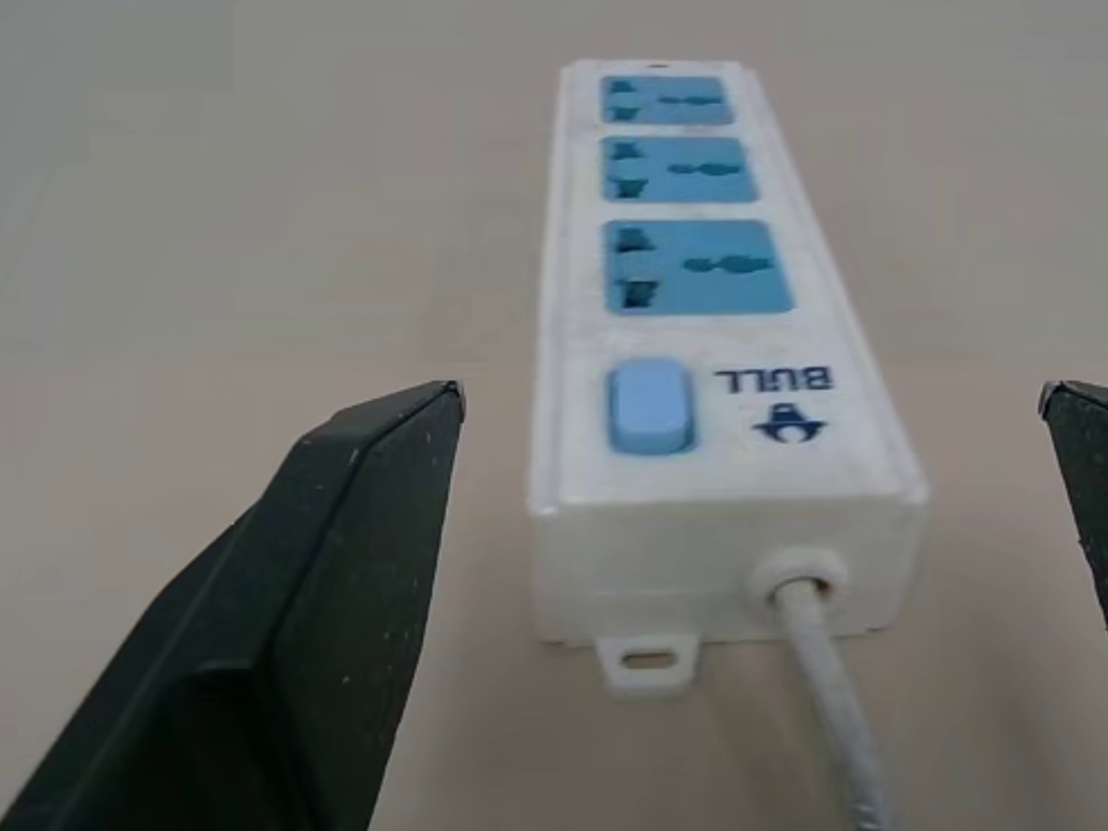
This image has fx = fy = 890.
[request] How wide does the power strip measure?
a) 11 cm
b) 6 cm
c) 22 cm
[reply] b
